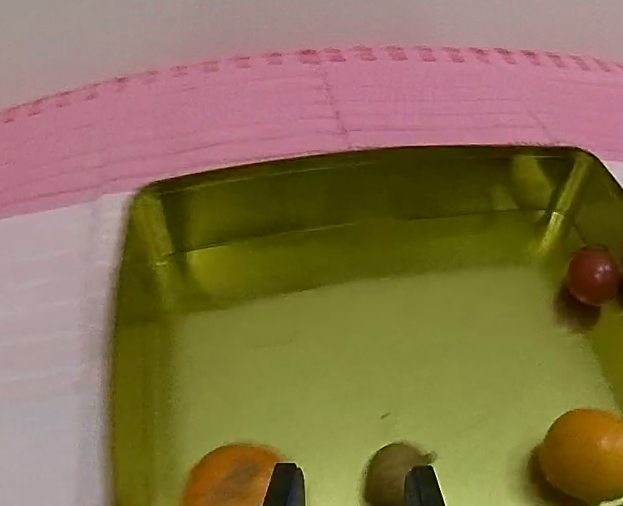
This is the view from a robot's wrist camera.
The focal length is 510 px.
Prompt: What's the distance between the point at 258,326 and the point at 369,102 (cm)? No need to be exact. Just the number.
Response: 20

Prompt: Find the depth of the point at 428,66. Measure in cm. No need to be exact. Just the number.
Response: 39

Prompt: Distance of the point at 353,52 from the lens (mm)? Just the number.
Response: 403

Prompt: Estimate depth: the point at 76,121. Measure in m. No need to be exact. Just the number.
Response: 0.36

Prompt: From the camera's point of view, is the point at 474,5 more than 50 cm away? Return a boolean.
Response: False

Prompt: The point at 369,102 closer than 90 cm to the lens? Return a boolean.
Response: True

